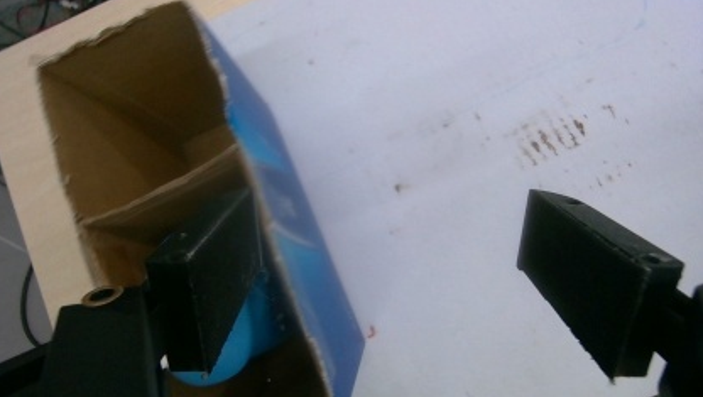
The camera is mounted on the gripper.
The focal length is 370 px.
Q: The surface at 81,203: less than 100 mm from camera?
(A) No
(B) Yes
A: A
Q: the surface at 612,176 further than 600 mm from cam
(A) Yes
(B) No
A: B
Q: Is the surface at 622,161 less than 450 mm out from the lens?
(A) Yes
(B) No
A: A
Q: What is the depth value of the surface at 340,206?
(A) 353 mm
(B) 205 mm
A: A
